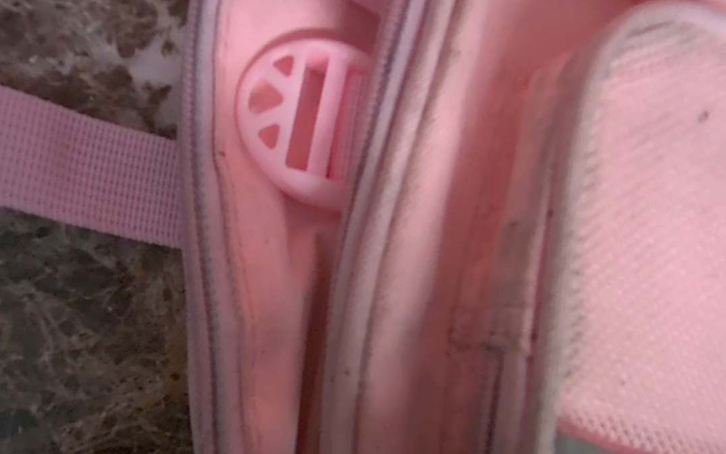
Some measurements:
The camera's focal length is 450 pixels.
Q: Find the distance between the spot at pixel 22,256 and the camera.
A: 9.5 cm
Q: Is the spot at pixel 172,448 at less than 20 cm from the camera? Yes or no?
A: Yes
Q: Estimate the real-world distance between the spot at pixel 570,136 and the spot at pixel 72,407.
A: 12.0 cm
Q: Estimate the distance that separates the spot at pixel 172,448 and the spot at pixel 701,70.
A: 13.8 cm
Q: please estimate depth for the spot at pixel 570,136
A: 9.0 cm
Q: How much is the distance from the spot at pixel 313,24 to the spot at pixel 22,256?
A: 8.3 cm
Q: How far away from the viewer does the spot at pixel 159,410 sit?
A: 10.6 cm
